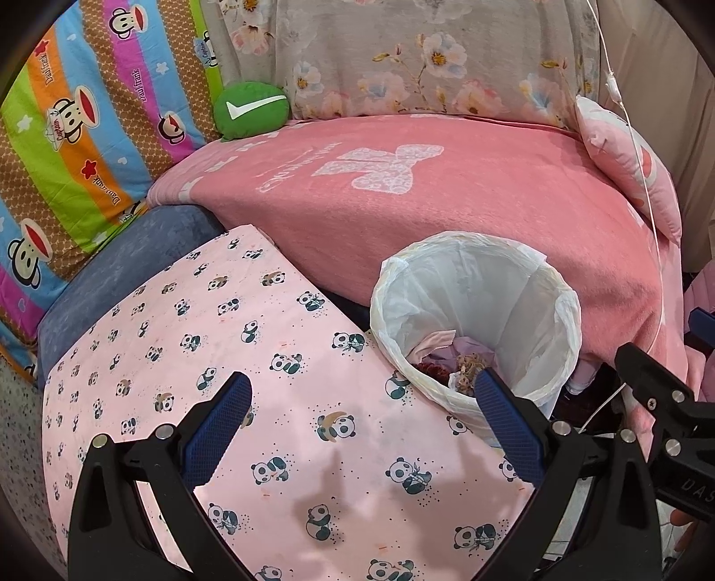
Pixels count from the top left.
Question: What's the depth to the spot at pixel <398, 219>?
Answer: The camera is 39.6 centimetres from the spot at pixel <398, 219>.

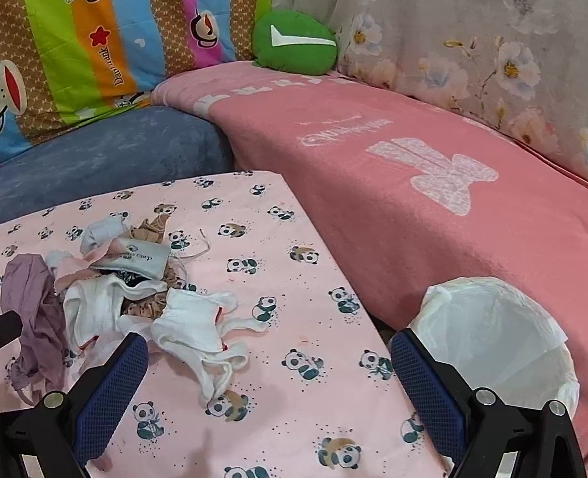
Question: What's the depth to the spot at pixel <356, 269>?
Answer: The camera is 50.8 centimetres from the spot at pixel <356, 269>.

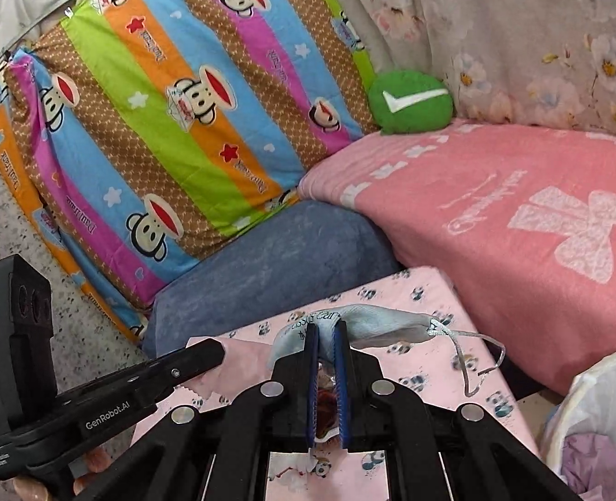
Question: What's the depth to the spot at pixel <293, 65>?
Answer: The camera is 87.5 centimetres from the spot at pixel <293, 65>.

